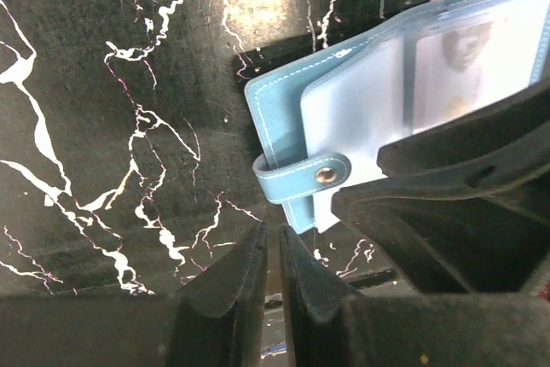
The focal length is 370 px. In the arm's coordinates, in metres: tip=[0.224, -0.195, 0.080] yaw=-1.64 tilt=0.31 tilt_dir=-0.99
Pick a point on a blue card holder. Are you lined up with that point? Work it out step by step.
Blue card holder: pixel (312, 161)
Where the gripper would land: (253, 175)
Offset right in the picture ≈ 0.025 m
Offset up in the picture ≈ 0.012 m
Picture right, in the arm's axes = (cos(yaw), sin(yaw)) = (cos(-1.64), sin(-1.64)) = (-0.069, -0.998)
Picture up, in the arm's axes = (-sin(yaw), cos(yaw)) = (0.998, -0.069)
Move = offset right × picture right + offset up × picture up = 0.025 × (-0.069, -0.998) + 0.012 × (0.998, -0.069) = (0.010, -0.026) m
New position = tip + move = (0.224, -0.195) + (0.010, -0.026) = (0.234, -0.221) m
Length of the move = √(0.010² + (-0.026)²) = 0.028 m
Lined up (within 0.02 m)? 0.028 ≥ 0.02, so no
